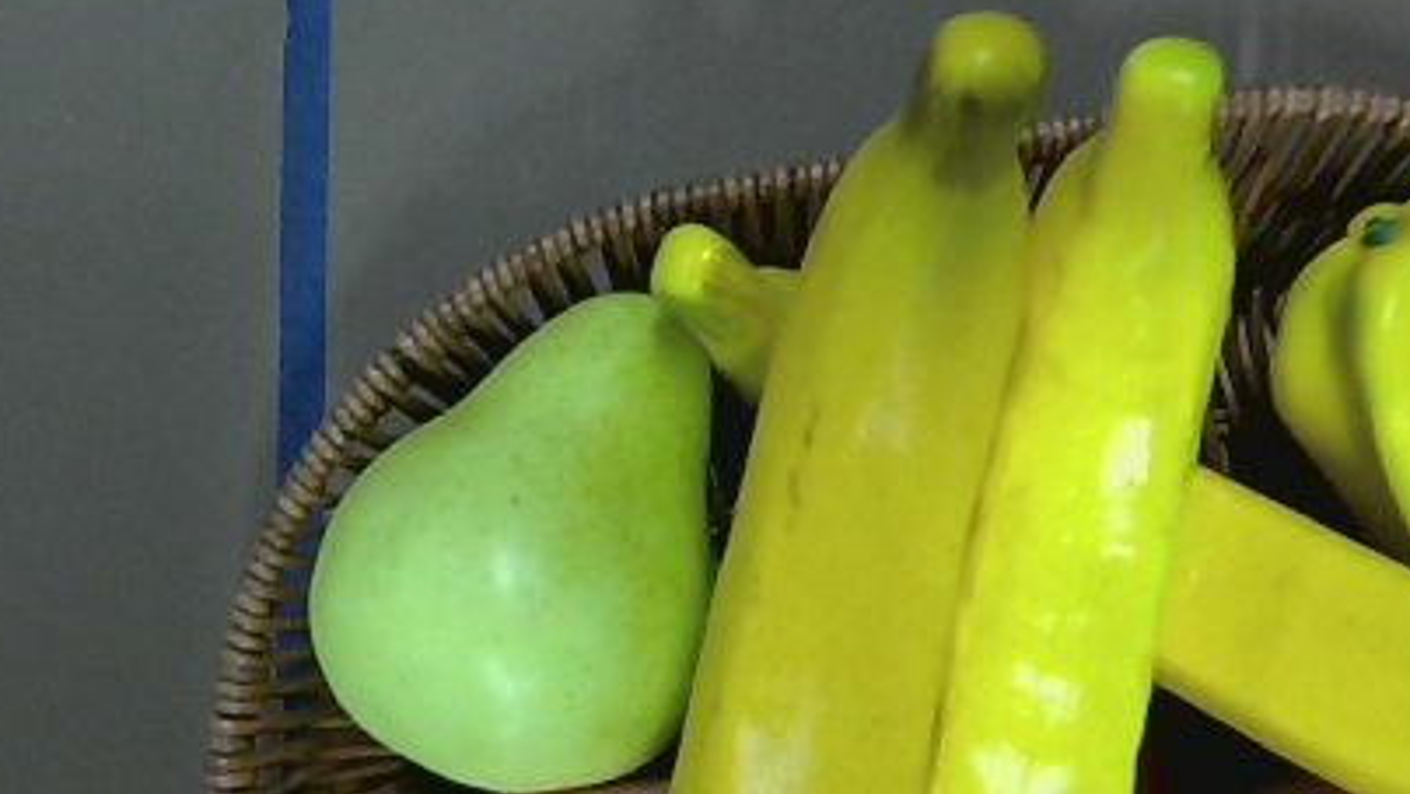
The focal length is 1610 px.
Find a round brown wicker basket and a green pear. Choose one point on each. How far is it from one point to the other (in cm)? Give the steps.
Round brown wicker basket: pixel (264, 767), depth ≈ 30.9 cm
Green pear: pixel (516, 554), depth ≈ 26.1 cm
Difference in the image plane ≈ 7.0 cm
Depth difference = 30.9 - 26.1 = 4.8 cm
Total distance = sqrt(difference in the image plane^2 + depth difference^2) = sqrt(7.0^2 + 4.8^2) = 8.5 cm
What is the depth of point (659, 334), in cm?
29.2
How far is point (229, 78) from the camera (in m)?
0.34
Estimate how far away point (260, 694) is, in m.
0.31
